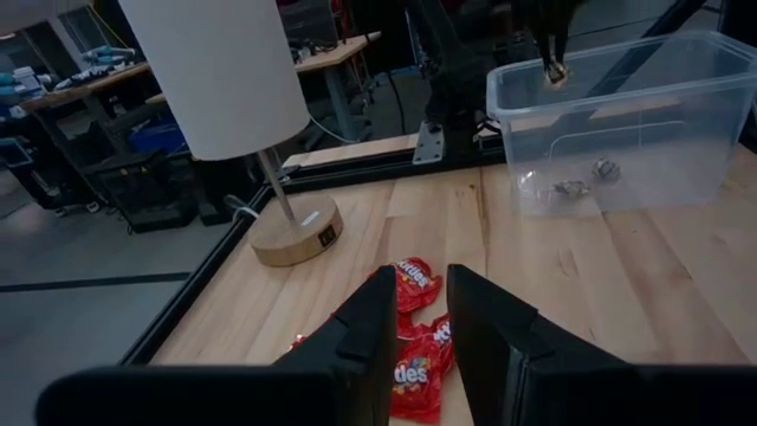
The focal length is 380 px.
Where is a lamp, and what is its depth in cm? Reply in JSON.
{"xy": [211, 42], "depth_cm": 38.9}
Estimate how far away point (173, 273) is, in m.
2.239
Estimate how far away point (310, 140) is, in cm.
301.4
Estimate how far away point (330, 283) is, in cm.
47.9
